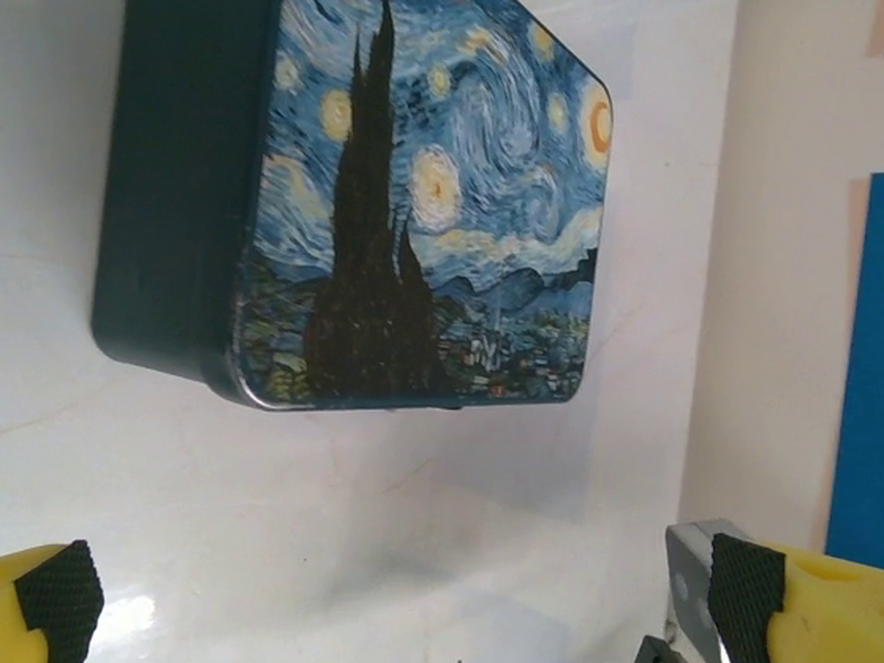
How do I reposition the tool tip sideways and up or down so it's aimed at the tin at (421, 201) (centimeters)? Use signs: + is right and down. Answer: (0.6, -3.3)
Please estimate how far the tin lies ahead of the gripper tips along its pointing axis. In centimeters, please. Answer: 9.9
